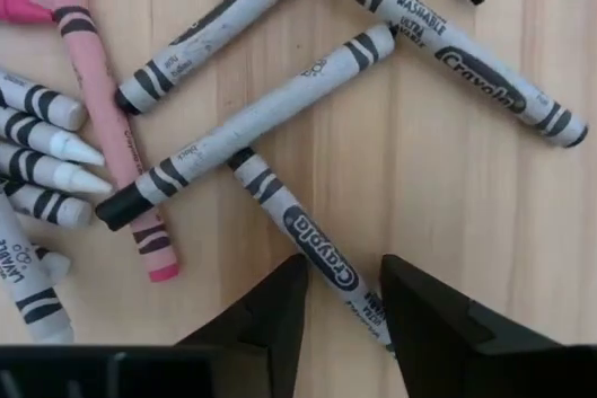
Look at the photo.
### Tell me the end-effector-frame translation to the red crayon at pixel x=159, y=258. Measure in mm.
49 millimeters left, 10 millimeters up, 14 millimeters back

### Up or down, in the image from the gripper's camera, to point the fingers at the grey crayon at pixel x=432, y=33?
Up

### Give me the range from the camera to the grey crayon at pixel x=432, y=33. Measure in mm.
About 90 millimeters

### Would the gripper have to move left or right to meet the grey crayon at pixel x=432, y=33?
Right

